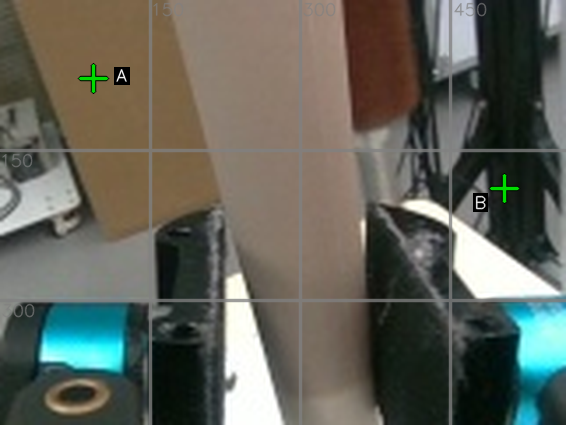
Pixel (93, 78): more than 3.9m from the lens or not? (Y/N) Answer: N
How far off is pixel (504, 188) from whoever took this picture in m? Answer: 1.47m
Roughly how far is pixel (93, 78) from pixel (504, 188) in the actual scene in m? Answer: 0.95m
